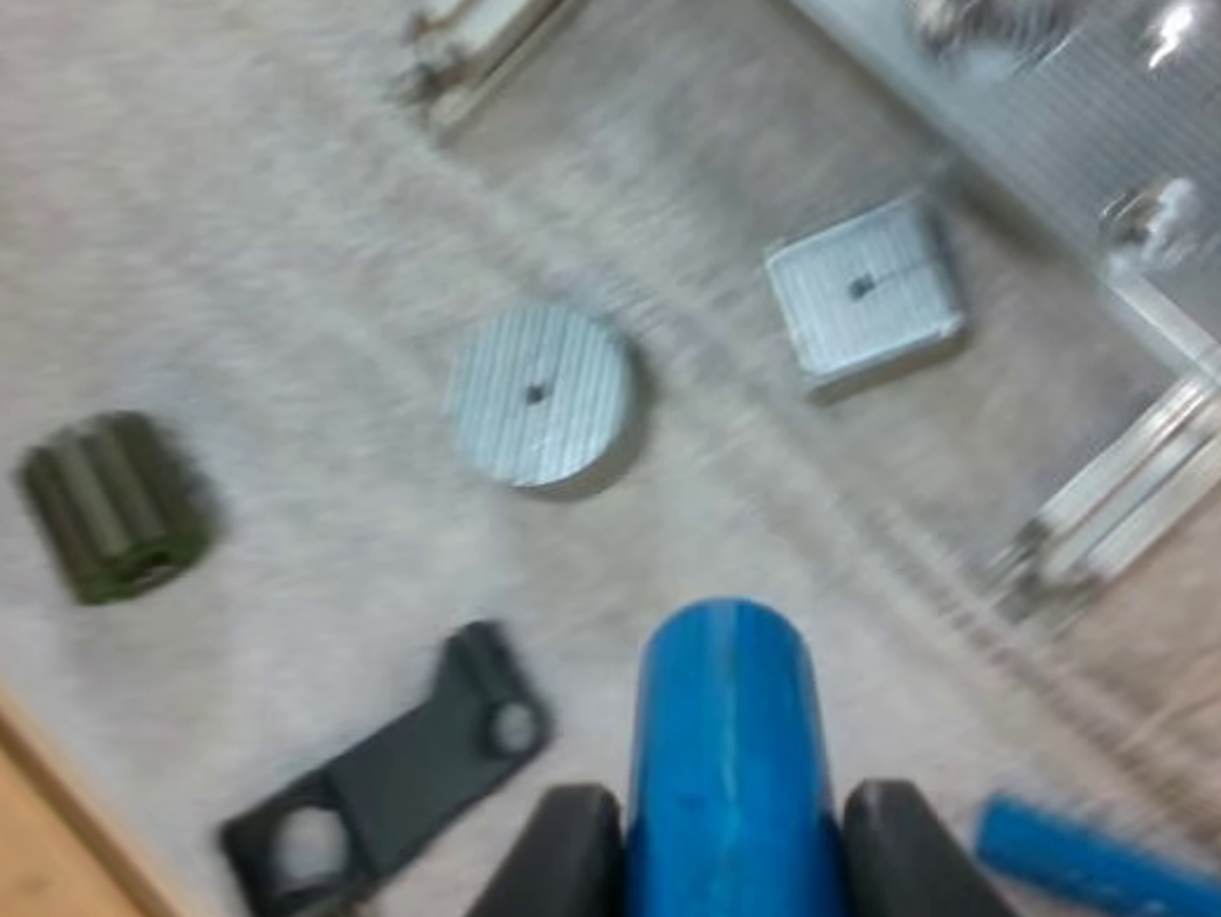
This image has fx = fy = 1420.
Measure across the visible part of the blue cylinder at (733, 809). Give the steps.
Real span ≈ 1.5 cm
Edges: (630, 809), (831, 809)
Span in pixels = 831 - 630 = 201 px
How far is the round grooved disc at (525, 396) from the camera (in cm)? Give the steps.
Real span ≈ 4.9 cm
Edges: (450, 396), (632, 396)
Span in pixels = 632 - 450 = 182 px
Distance from the camera = focal length × real span / span in pixels = 1420 × 4.9 / 182 = 38.2 cm
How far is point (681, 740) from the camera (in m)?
0.11
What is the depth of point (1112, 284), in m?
0.32
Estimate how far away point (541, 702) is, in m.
0.39
